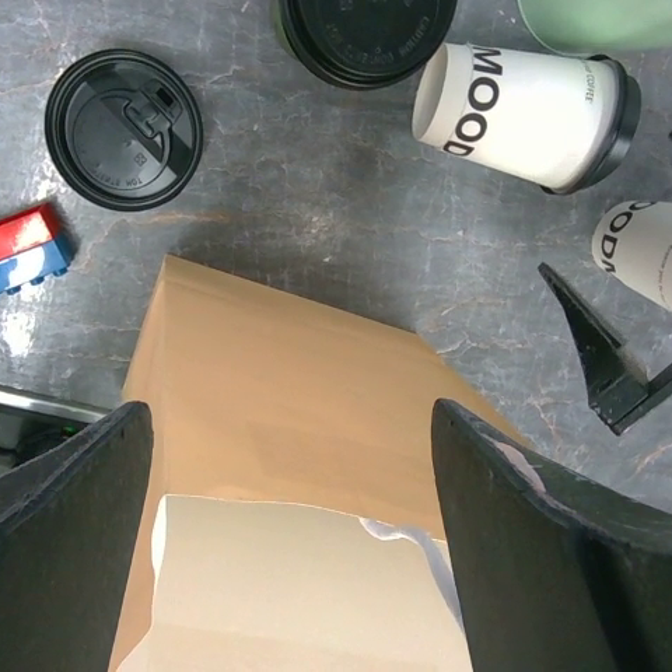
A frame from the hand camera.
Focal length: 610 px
The white coffee cup near (528, 112) — how wide is it in reality?
Answer:
7.0 centimeters wide.
The length of the white coffee cup near (528, 112) is what?
Answer:
My estimate is 13.1 centimeters.
